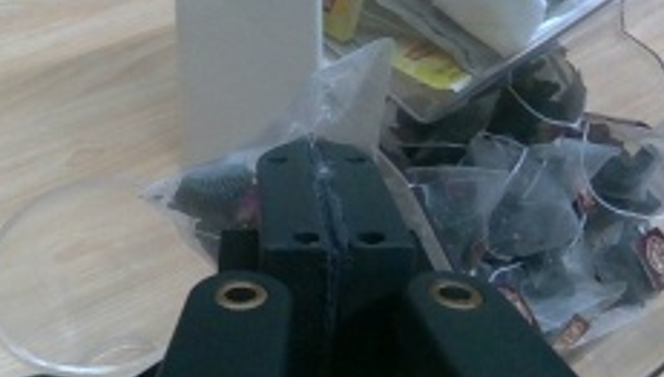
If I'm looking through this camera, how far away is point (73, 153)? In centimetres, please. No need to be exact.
About 33 cm

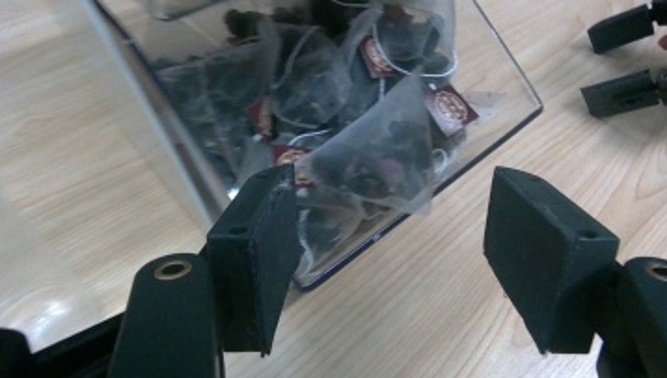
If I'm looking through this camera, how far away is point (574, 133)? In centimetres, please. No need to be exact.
About 26 cm

